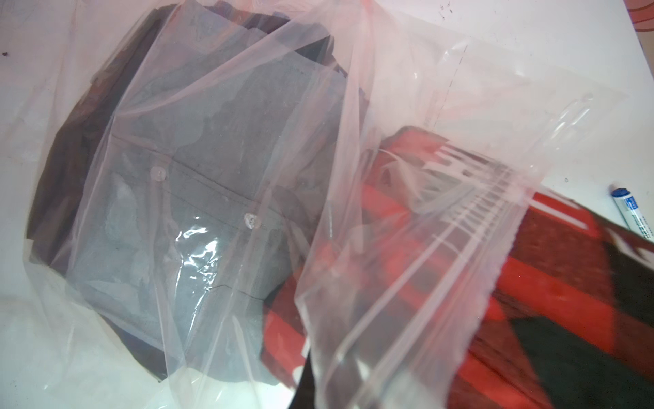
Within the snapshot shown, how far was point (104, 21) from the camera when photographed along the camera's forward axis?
0.894 feet

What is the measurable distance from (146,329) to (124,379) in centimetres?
11.1

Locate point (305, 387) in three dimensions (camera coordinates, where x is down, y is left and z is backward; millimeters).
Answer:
(47, 6, -61)

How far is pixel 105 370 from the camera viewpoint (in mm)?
228

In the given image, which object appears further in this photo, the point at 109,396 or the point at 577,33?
the point at 577,33

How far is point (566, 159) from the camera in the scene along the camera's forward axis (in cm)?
32.5

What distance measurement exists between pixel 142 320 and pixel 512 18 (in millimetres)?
566

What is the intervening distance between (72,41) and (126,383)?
36.3cm

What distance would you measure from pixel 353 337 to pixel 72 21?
43.9cm

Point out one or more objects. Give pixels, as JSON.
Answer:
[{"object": "grey buttoned garment", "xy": [198, 197]}]

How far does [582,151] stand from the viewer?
1.078 ft

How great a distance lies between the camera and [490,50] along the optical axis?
330mm

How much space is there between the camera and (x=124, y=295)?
0.582ft

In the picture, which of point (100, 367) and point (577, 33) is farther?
point (577, 33)

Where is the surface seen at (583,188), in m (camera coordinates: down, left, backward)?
(-0.018, -0.365, -0.323)

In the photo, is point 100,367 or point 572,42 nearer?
point 100,367

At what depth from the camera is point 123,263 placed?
177 mm

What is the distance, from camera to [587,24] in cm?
35.4
